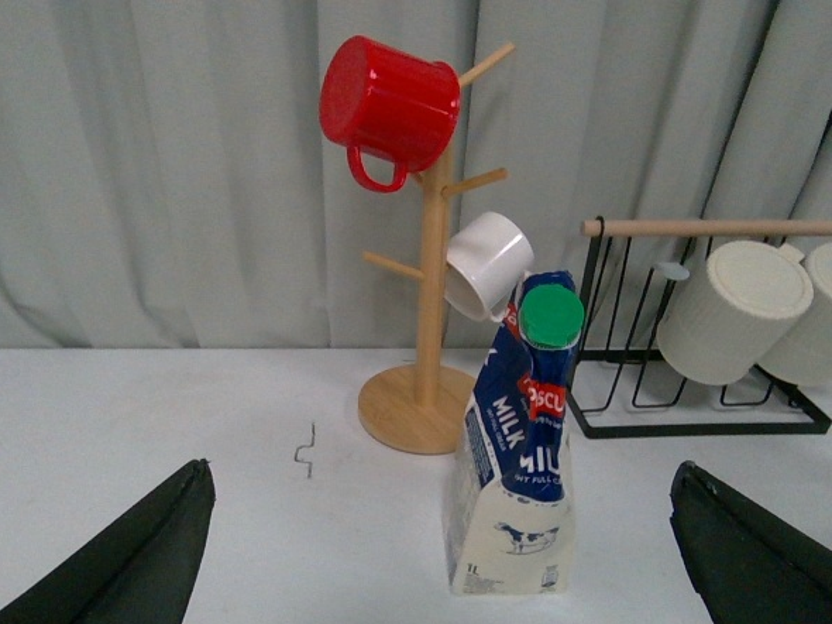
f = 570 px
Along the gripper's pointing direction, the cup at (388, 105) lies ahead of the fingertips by 291 millimeters.
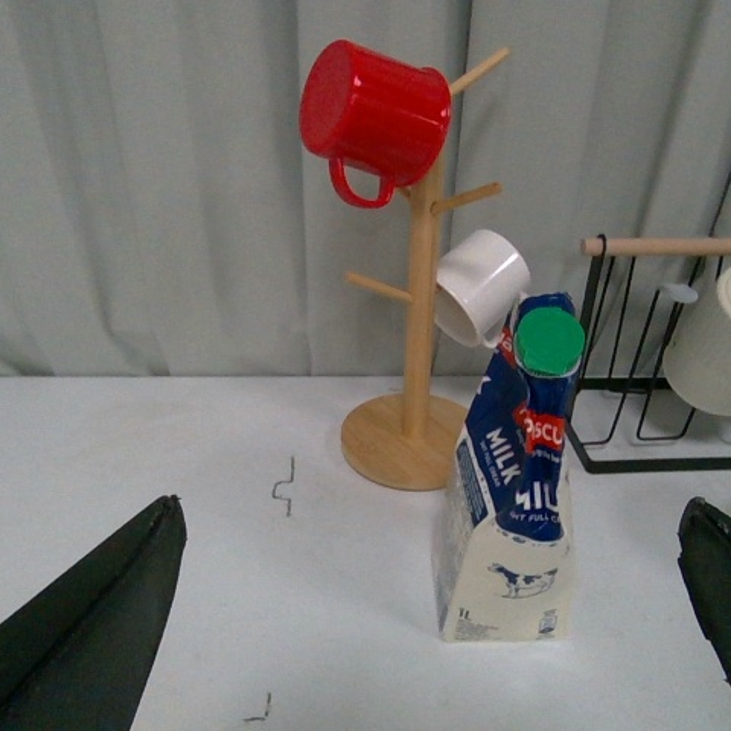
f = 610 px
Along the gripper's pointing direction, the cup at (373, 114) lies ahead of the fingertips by 292 millimeters.
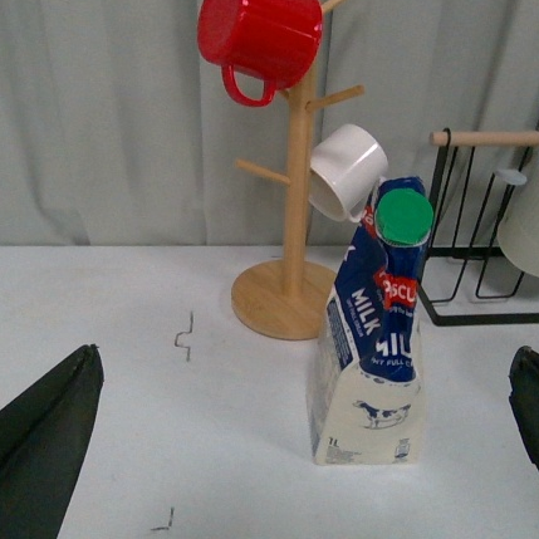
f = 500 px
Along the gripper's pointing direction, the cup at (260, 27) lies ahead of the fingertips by 292 millimeters.
